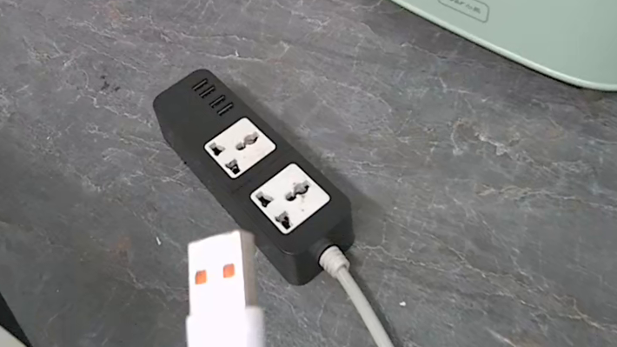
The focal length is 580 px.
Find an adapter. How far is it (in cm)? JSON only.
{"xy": [264, 179], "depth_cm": 34.6}
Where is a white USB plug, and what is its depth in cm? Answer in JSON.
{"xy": [223, 321], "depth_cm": 9.4}
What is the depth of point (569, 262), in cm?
31.1
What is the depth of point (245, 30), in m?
0.483
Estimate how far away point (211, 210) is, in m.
0.377
